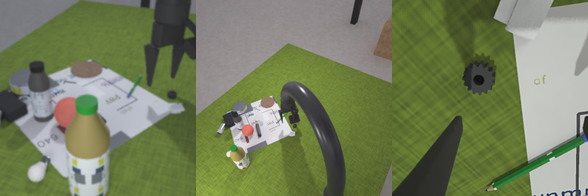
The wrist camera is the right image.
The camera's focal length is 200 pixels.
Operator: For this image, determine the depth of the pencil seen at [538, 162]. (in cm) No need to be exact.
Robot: 18 centimetres
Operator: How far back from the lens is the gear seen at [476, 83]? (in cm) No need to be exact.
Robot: 15 centimetres
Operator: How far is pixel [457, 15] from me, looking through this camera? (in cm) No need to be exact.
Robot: 14 centimetres
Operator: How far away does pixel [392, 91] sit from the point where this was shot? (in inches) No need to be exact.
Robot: 6 inches
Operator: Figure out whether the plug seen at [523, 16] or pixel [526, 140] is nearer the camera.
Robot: the plug seen at [523, 16]
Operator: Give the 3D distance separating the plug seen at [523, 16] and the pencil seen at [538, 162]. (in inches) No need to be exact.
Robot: 5 inches
